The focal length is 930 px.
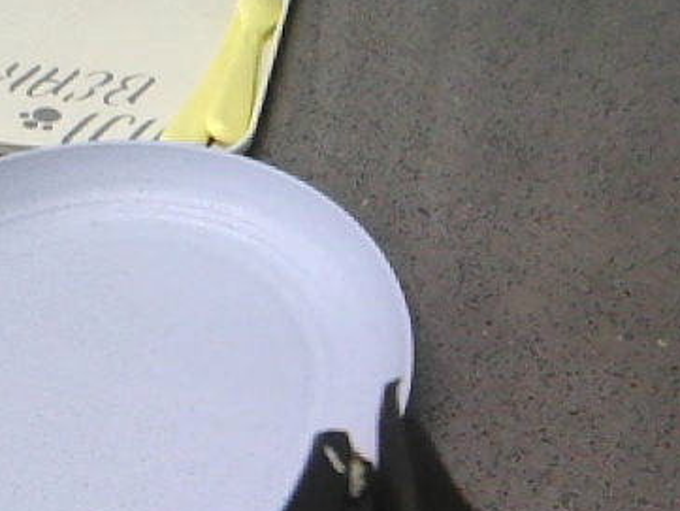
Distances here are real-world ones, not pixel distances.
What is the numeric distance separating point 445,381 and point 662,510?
0.090m

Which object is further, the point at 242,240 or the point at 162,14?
the point at 162,14

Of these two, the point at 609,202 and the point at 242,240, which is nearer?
the point at 242,240

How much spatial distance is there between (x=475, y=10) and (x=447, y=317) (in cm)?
26.7

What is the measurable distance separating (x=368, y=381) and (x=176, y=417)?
2.83 inches

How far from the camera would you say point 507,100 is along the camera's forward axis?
511mm

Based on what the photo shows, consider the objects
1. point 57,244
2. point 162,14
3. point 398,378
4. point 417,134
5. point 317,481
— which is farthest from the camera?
point 162,14

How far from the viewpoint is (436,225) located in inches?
17.03

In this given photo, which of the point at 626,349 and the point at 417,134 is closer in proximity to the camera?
the point at 626,349

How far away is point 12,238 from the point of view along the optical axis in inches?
15.68

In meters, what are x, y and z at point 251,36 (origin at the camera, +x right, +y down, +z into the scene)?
(-0.050, -0.123, 0.523)

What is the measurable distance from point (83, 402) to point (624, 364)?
213mm

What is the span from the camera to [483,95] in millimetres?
514

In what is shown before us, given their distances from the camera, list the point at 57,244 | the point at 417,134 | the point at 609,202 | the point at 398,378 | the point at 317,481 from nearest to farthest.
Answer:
the point at 317,481 → the point at 398,378 → the point at 57,244 → the point at 609,202 → the point at 417,134

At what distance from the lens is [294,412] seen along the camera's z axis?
0.345m

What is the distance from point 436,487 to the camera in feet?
0.313

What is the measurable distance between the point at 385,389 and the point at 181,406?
79mm

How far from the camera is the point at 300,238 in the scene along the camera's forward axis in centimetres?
39.3

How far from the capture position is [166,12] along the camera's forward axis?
554mm

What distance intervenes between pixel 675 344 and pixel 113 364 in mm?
229

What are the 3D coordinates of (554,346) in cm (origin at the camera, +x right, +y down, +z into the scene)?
(8.9, 3.7, 38.2)

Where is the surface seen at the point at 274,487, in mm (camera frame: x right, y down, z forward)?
(-23, 80, 323)

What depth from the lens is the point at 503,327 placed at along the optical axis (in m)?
0.389
